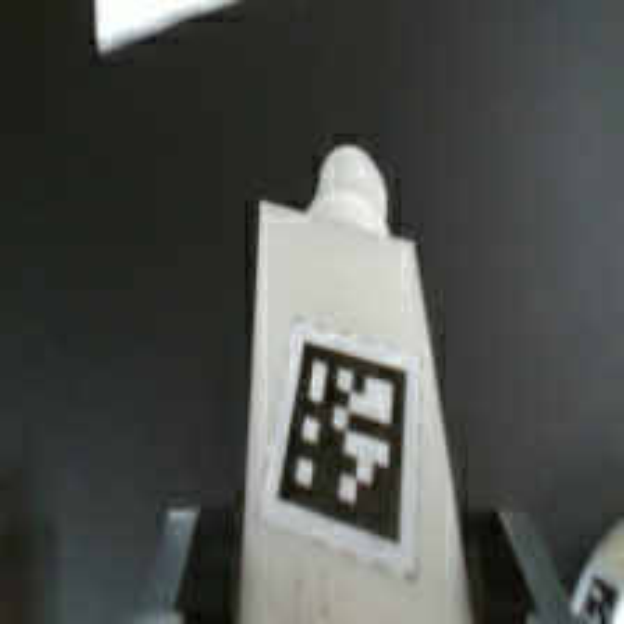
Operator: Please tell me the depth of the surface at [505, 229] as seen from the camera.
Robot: Approx. 210 millimetres
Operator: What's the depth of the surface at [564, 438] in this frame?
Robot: Approx. 197 millimetres
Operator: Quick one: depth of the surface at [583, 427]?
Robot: Approx. 196 millimetres
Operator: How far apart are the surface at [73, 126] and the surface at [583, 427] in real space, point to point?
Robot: Approx. 267 millimetres
